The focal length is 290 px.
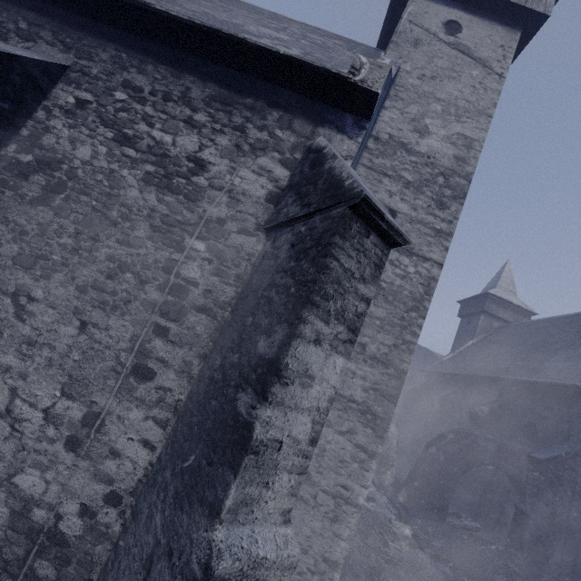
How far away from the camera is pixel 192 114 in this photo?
4051 millimetres

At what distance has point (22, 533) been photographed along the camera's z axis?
2.88 m

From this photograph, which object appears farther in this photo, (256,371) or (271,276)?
(271,276)

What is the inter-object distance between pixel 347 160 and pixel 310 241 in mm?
2017

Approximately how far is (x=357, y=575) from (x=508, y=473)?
31.3ft

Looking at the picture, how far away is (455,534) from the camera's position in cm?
1029

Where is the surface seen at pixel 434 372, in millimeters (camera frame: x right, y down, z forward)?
(10812, 6173, 21828)

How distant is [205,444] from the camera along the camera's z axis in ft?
7.93

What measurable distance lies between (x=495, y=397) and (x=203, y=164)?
18.8 meters

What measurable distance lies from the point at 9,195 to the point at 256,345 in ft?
12.8

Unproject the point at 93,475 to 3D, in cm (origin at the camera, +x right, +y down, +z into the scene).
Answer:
(-204, 191, 301)

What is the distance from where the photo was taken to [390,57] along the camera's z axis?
7.13 m

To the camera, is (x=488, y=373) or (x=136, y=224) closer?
(x=136, y=224)

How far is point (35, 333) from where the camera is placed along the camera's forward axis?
333cm

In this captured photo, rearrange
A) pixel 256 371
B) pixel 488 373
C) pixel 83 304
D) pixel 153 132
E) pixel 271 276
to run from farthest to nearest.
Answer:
pixel 488 373 → pixel 153 132 → pixel 83 304 → pixel 271 276 → pixel 256 371

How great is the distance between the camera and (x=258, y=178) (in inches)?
151

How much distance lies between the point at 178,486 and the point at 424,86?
9.22 m

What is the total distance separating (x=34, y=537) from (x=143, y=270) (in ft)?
9.43

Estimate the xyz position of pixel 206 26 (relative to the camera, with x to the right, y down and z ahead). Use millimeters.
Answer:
(-1085, -3406, 3752)

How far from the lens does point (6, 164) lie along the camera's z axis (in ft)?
12.5

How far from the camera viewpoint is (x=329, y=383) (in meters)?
2.30

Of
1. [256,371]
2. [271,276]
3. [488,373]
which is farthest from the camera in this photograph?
[488,373]
